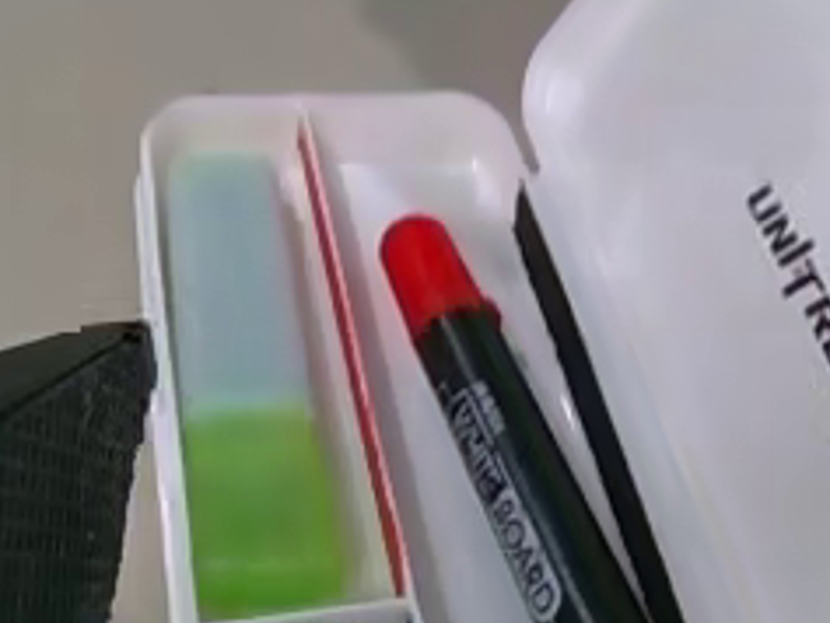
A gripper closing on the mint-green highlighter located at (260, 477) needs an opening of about 0.025 m.
